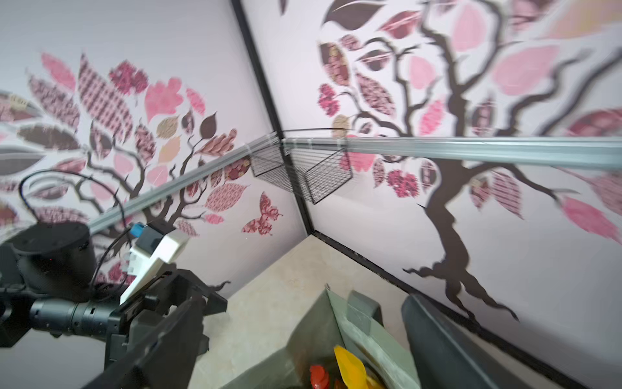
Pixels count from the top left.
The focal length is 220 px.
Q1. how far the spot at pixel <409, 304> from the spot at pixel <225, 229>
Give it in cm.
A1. 82.3 centimeters.

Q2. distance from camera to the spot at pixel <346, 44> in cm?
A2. 48.8 centimeters.

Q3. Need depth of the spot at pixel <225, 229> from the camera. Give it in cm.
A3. 82.9 centimeters.

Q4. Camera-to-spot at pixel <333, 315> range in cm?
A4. 36.0 centimeters.

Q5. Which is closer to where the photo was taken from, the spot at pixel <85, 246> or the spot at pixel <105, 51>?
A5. The spot at pixel <85, 246>.

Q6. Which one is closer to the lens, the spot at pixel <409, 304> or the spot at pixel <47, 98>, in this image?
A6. The spot at pixel <409, 304>.

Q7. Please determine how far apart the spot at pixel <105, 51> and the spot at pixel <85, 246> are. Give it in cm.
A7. 55.9 centimeters.

